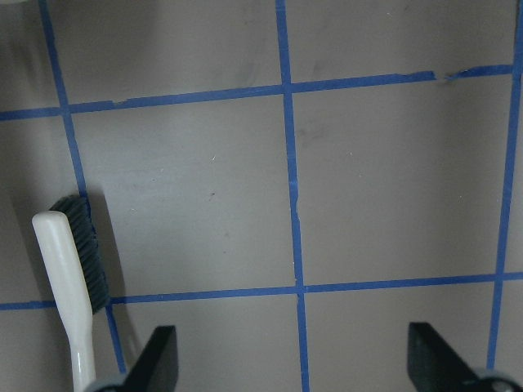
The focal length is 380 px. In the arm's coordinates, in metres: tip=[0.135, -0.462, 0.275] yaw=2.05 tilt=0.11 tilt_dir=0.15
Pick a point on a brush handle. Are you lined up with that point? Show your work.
Brush handle: at (51, 226)
Where the gripper would land: (283, 195)
Offset right in the image ≈ -0.241 m
Offset up in the image ≈ -0.015 m
Image right, in the arm's axes = (cos(yaw), sin(yaw)) = (cos(2.05), sin(2.05)) = (-0.461, 0.887)
Image up, in the arm's axes = (-sin(yaw), cos(yaw)) = (-0.887, -0.461)
Move = offset right · image right + offset up · image up = -0.241 · (-0.461, 0.887) + (-0.015) · (-0.887, -0.461) = (0.124, -0.207) m
New position = tip + move = (0.135, -0.462) + (0.124, -0.207) = (0.259, -0.669) m
Distance to move = √(0.124² + (-0.207)²) = 0.241 m
Lined up (within 0.02 m)? 0.241 ≥ 0.02, so no
